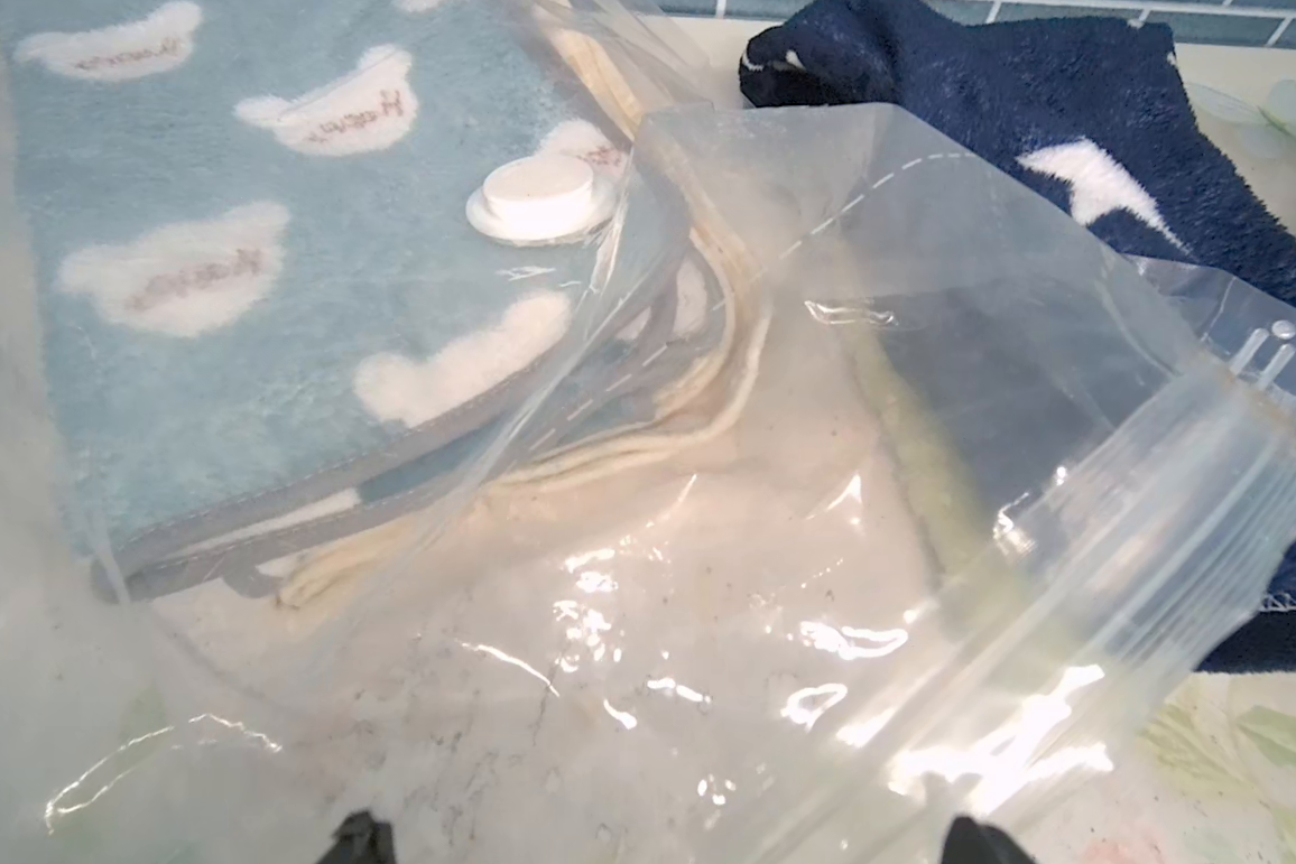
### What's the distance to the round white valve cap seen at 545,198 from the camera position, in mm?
283 mm.

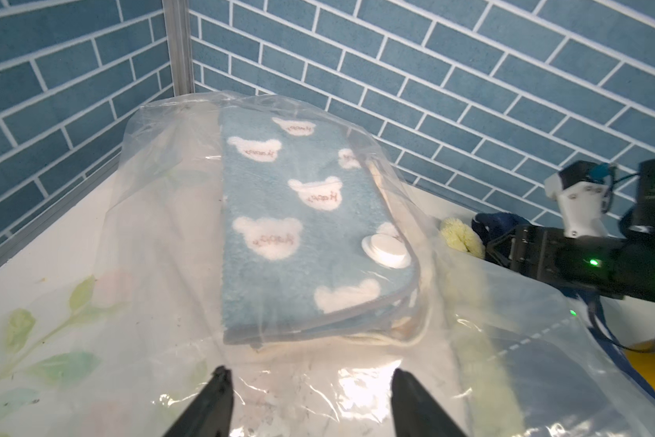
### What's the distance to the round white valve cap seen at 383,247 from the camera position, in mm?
303 mm.

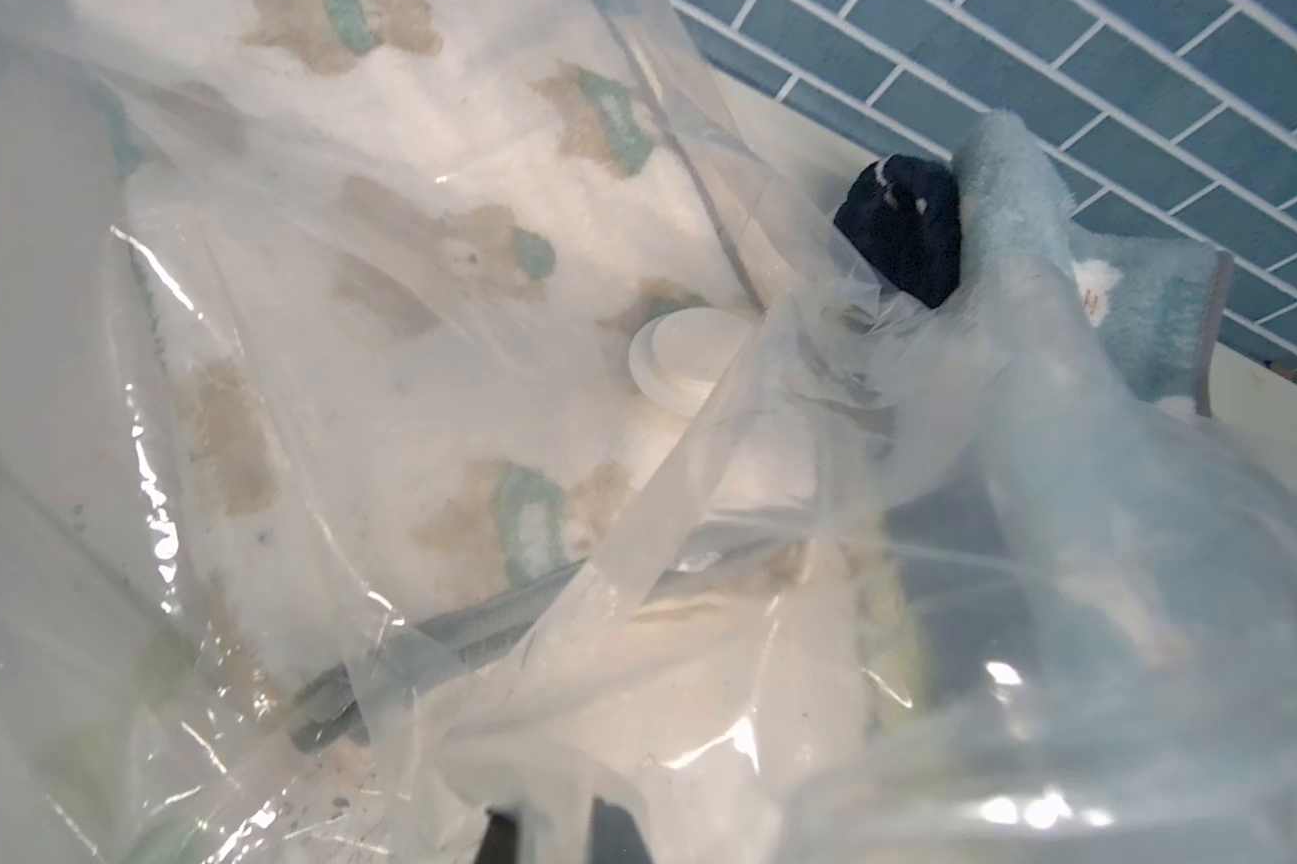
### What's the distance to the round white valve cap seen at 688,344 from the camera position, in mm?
268 mm.

